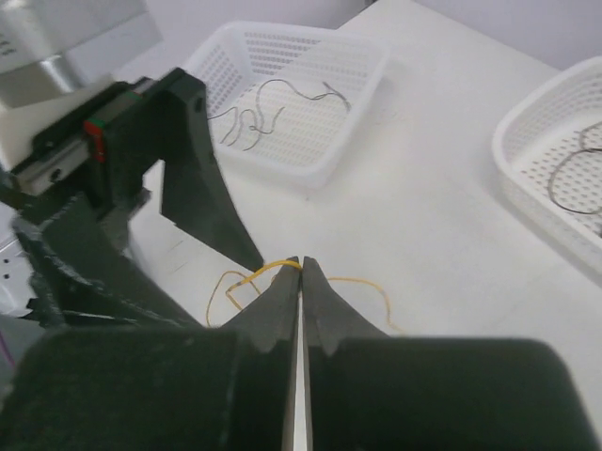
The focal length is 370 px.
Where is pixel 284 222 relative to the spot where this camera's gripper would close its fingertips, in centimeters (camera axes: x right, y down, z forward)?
(-2.8, -2.4, 41.4)

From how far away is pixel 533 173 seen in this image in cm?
49.4

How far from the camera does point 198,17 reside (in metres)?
0.645

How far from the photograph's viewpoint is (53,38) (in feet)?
0.323

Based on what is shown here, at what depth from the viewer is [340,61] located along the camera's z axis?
2.006 feet

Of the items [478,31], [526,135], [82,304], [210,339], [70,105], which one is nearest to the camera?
[210,339]

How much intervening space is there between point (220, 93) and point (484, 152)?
479 mm

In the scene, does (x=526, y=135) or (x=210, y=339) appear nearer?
(x=210, y=339)

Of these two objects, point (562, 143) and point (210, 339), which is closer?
point (210, 339)

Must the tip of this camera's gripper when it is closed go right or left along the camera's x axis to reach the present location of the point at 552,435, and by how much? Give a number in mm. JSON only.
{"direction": "right", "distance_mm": 21}

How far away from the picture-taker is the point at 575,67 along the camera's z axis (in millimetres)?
458

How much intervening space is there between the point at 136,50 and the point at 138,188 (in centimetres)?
8.4

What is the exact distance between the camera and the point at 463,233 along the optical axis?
487mm

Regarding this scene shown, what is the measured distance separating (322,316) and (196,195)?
0.143 metres

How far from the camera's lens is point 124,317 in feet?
0.526

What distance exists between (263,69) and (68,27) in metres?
0.667

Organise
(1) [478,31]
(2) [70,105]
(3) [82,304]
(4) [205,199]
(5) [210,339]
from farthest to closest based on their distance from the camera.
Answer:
(1) [478,31], (4) [205,199], (3) [82,304], (2) [70,105], (5) [210,339]

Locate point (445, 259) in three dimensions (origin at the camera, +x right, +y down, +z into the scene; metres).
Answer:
(0.184, 0.044, 0.477)

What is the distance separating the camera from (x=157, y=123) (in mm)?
169

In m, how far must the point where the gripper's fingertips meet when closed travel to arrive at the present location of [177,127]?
0.092

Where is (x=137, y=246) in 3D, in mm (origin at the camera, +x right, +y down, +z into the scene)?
(-280, 34, 614)

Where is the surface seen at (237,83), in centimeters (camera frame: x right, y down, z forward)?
(-13.1, -28.2, 72.1)

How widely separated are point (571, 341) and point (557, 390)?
18.71 inches

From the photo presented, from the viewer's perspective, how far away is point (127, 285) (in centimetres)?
14.6

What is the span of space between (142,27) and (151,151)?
0.242ft

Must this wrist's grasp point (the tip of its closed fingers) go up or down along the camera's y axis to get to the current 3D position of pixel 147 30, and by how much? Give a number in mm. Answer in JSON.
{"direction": "up", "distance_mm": 78}
